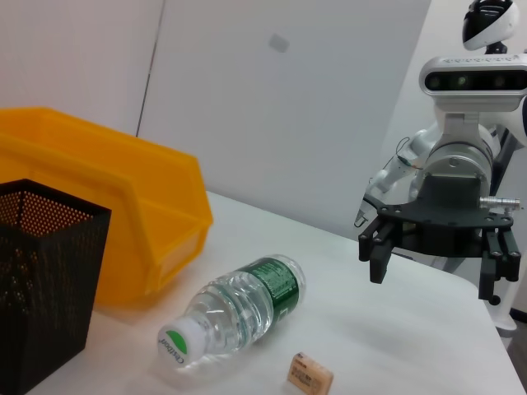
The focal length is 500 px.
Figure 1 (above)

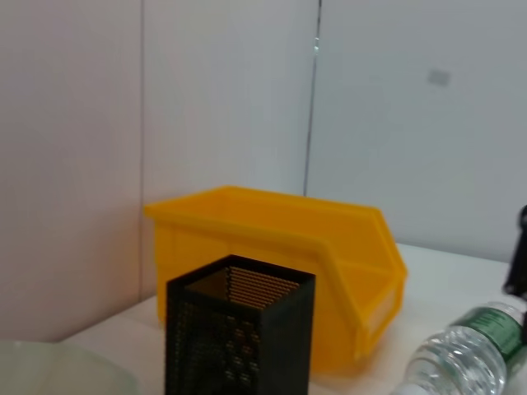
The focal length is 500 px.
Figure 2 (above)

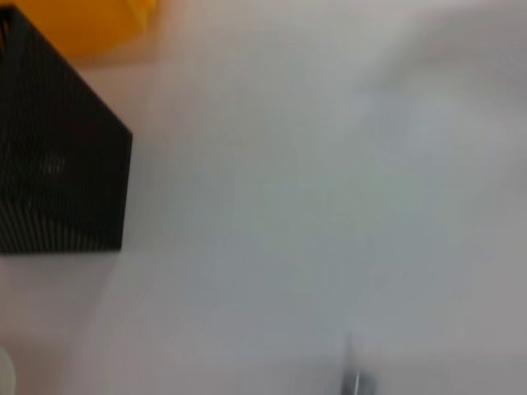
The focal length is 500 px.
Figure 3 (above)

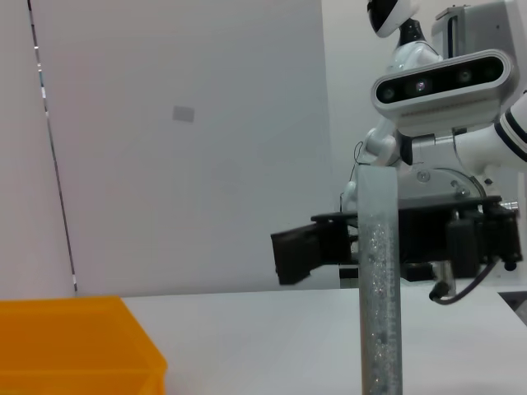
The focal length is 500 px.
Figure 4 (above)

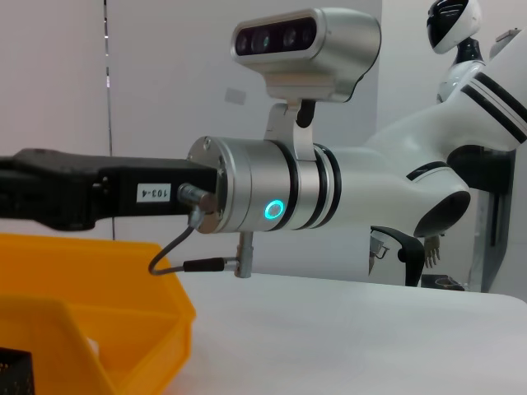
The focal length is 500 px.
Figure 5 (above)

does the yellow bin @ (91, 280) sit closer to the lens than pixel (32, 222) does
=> Yes.
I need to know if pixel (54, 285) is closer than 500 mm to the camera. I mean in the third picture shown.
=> Yes.
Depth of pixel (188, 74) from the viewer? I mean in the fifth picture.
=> 734 mm.
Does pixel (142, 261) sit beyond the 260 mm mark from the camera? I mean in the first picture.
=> Yes.
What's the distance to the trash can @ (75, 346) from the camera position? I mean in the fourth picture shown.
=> 408 mm.
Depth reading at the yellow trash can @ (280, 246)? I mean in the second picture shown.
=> 396 mm.
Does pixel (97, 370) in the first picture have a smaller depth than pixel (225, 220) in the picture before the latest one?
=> Yes.
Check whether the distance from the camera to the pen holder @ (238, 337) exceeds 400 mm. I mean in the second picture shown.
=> No.
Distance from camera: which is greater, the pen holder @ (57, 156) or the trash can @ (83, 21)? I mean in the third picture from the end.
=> The trash can.
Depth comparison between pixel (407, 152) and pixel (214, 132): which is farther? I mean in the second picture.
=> Pixel (407, 152).
